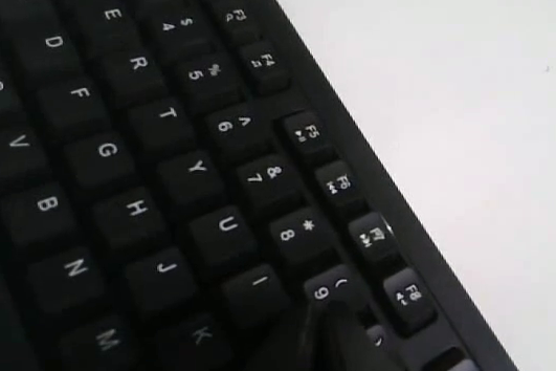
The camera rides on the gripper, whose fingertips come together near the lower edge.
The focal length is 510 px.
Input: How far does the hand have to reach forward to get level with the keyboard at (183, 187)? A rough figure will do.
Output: 4 centimetres
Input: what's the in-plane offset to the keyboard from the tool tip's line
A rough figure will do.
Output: Left by 4 centimetres, then up by 3 centimetres
